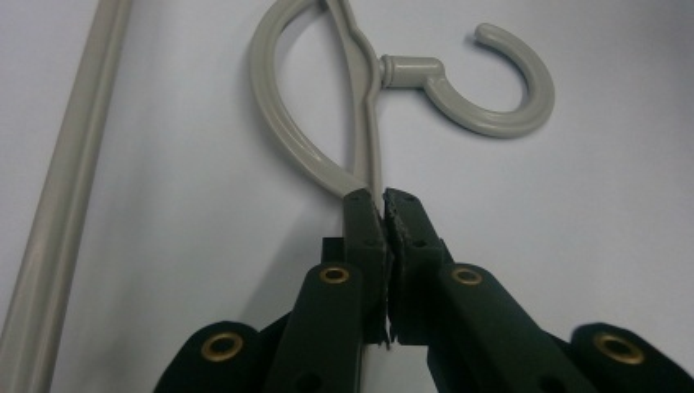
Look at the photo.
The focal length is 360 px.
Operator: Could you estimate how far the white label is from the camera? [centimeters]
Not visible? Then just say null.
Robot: null
